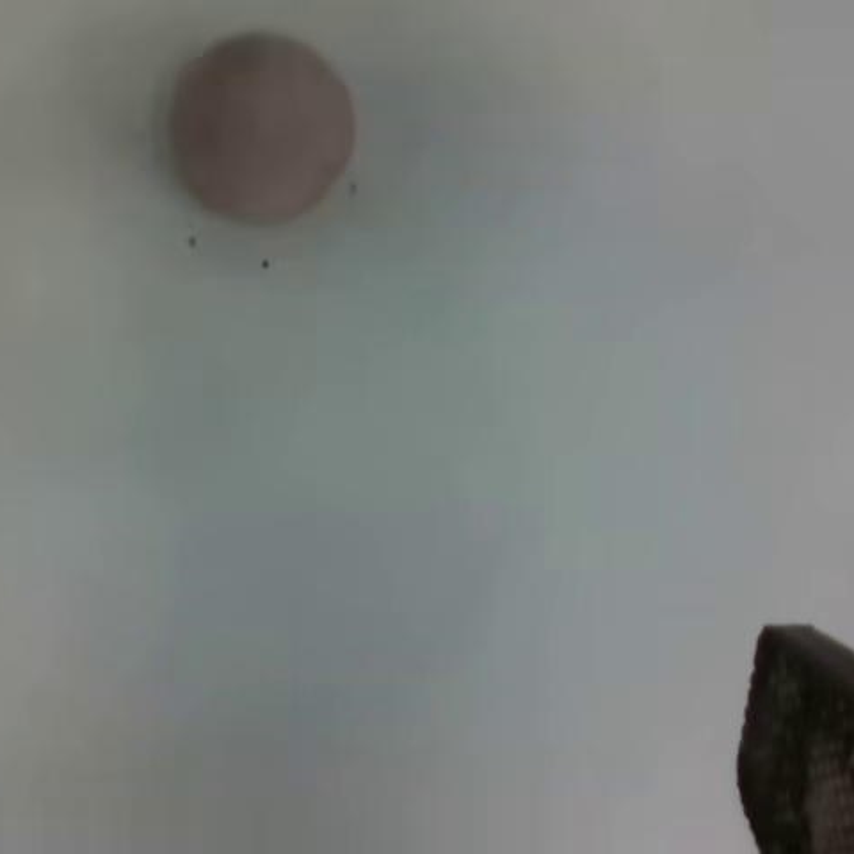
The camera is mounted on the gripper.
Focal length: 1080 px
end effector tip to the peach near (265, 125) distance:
11 inches
